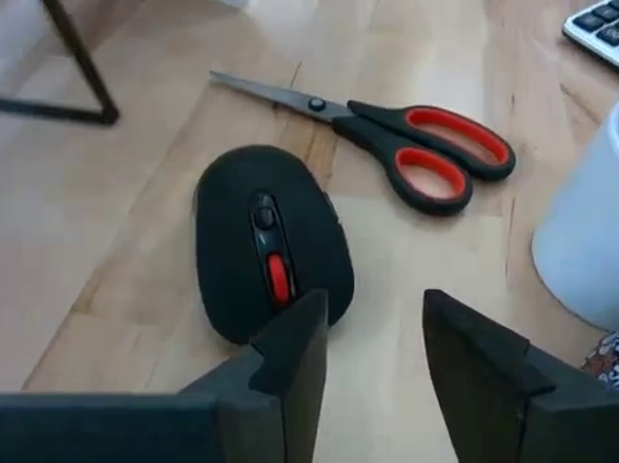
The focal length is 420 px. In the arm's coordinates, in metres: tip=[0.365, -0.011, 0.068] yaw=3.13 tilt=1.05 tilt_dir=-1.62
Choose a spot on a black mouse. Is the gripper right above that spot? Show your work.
Black mouse: at (269, 249)
Spot straight below the gripper: (353, 397)
Error right in the image ≈ -0.034 m
Error up in the image ≈ 0.043 m
Image right, in the arm's axes = (cos(yaw), sin(yaw)) = (cos(3.13), sin(3.13)) = (-1.000, 0.012)
Image up, in the arm's axes = (-sin(yaw), cos(yaw)) = (-0.012, -1.000)
Move = error right * image right + error up * image up = -0.034 * (-1.000, 0.012) + 0.043 * (-0.012, -1.000) = (0.033, -0.043) m
Goal = tip + move = (0.365, -0.011) + (0.033, -0.043) = (0.398, -0.054) m
Distance to move = sqrt(0.033^2 + (-0.043)^2) = 0.054 m
Lined up (within 0.02 m)? 0.054 >= 0.02, so no
